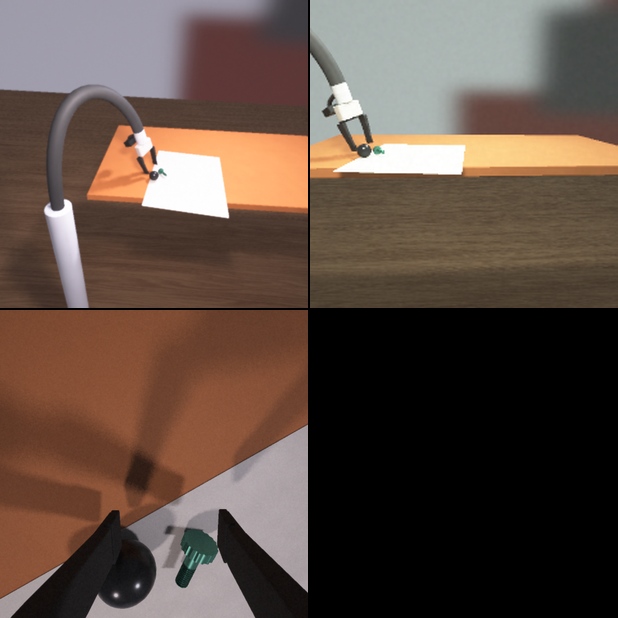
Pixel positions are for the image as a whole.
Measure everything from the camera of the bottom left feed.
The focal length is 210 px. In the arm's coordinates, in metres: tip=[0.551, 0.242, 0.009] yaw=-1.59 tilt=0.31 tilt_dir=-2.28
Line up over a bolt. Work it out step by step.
Bolt: pixel (196, 552)
Spot straight below the gripper: (160, 503)
Error right in the picture ≈ 0.021 m
Error up in the picture ≈ -0.029 m
Picture right, in the arm's axes = (cos(yaw), sin(yaw)) = (cos(-1.59), sin(-1.59)) = (-0.019, -1.000)
Picture up, in the arm's axes = (-sin(yaw), cos(yaw)) = (1.000, -0.019)
Move = error right · picture right + error up · picture up = 0.021 · (-0.019, -1.000) + (-0.029) · (1.000, -0.019) = (-0.029, -0.020) m
Target = tip + move = (0.551, 0.242) + (-0.029, -0.020) = (0.522, 0.222) m
Distance to move = √((-0.029)² + (-0.020)²) = 0.035 m
Already lined up (within 0.02 m)? 0.035 ≥ 0.02, so no
